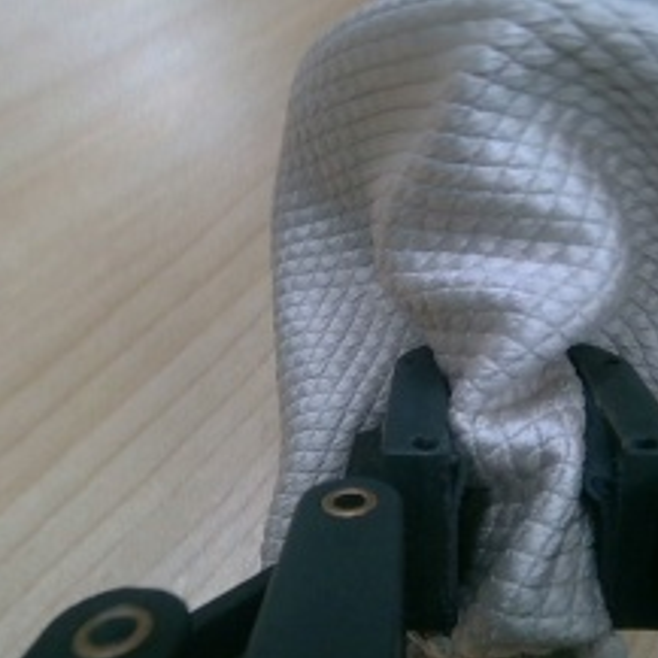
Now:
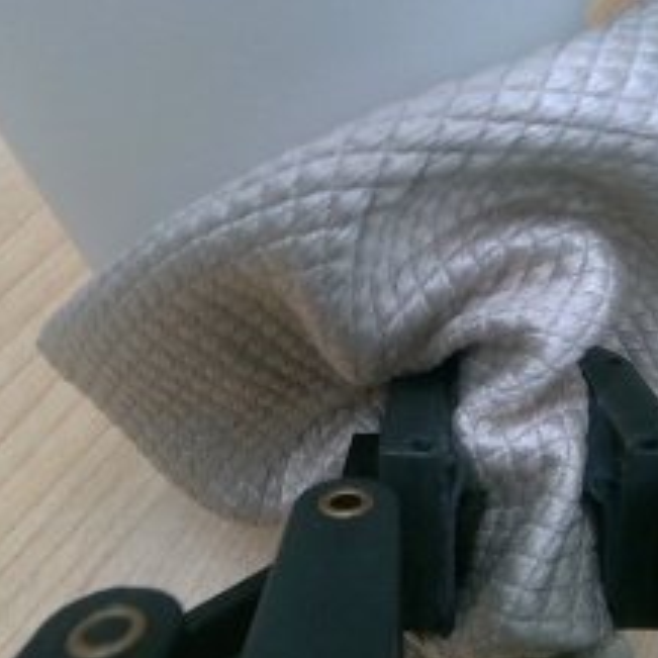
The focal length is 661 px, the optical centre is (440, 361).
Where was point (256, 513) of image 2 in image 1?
hidden
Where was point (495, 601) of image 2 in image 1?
moved
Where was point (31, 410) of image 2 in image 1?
hidden
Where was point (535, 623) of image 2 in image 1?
moved
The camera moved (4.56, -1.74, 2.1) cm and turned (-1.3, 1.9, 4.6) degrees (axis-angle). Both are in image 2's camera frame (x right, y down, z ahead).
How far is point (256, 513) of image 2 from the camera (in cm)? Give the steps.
Match in image 1: hidden, so can't triangulate
Depth ≈ 11.1 cm
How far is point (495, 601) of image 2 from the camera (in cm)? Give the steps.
Match in image 1: it moved, so can't triangulate
Depth ≈ 8.0 cm
